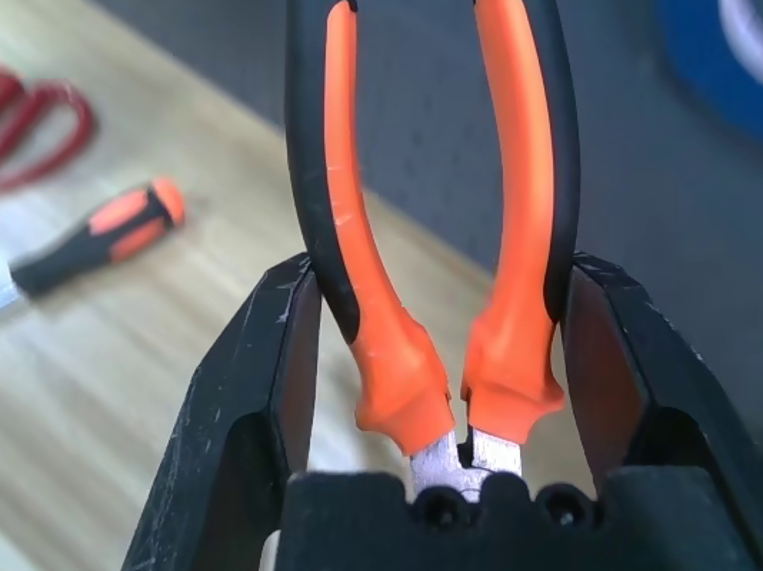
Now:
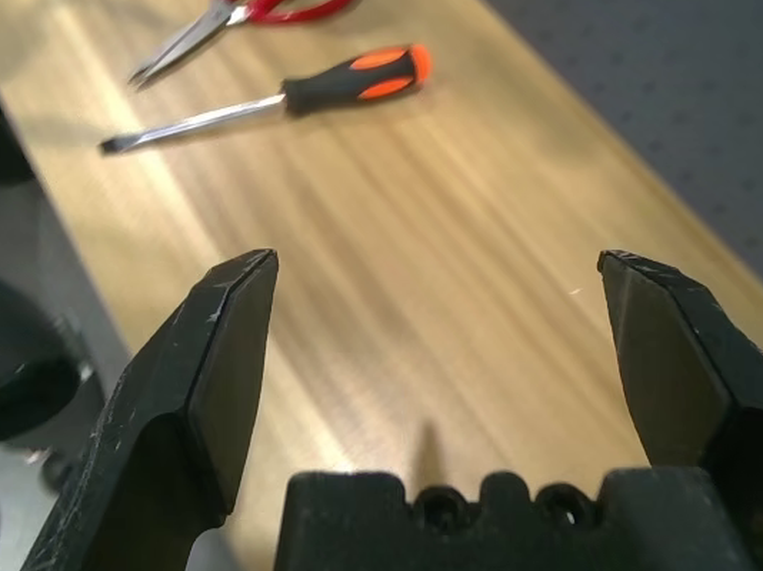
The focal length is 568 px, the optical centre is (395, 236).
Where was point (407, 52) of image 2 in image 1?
[151, 192]
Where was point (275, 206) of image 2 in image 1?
[34, 418]
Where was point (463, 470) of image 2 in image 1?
out of view
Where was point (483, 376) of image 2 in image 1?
hidden
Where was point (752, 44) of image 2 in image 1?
[476, 126]
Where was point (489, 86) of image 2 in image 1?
[257, 197]
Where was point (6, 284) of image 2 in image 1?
out of view
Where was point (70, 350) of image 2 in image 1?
out of view
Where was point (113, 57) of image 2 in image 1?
out of view
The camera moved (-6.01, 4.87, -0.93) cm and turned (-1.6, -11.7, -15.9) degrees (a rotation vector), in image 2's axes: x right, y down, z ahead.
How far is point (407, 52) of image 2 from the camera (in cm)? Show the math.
Same point in image 1: (151, 192)
Lens distortion: small
Corrected for the turn = (151, 192) rotated by (1.6, 11.7, 15.9) degrees = (299, 133)
Shift in x = 299 − 407 = -108 px
Pixels from centre = 299 − 395 = -96 px
Depth = (focal length × move right − pixels from centre × move ahead) / shift = (568 × (-6.01) − (-96) × (-0.93)) / (-108) = (-3413.68 − 89.28) / (-108) = -3502.96 / (-108) = 32.4 cm
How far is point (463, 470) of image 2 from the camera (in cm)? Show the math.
Same point in image 1: out of view, so can't triangulate
Estimated depth ≈ 23.1 cm
